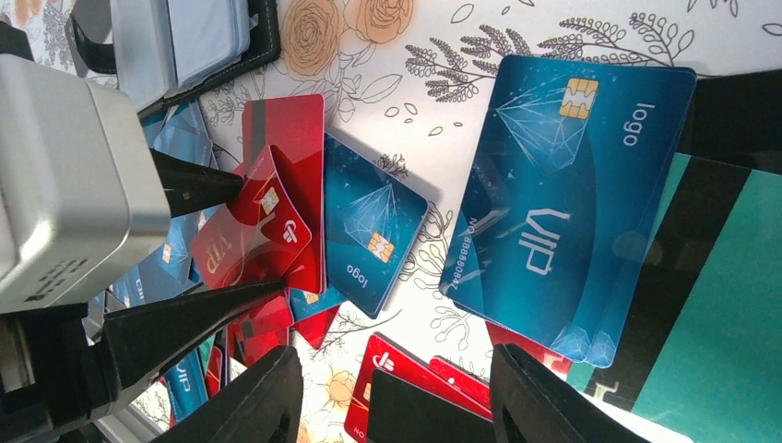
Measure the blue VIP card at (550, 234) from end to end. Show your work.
Actual size ≈ 8.6 cm
Endpoints: (521, 335), (601, 63)
Apparent size = √((601 - 521)² + (335 - 63)²) = 284 px
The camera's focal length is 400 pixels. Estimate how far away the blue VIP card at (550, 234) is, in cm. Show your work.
Distance = focal length × actual size / apparent size = 400 × 8.6 / 284 = 12.1 cm
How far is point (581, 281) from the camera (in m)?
0.118
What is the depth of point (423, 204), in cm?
14.3
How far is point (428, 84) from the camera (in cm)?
14.5
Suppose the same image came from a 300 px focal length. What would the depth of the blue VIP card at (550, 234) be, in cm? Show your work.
Distance = focal length × actual size / apparent size = 300 × 8.6 / 284 = 9.1 cm
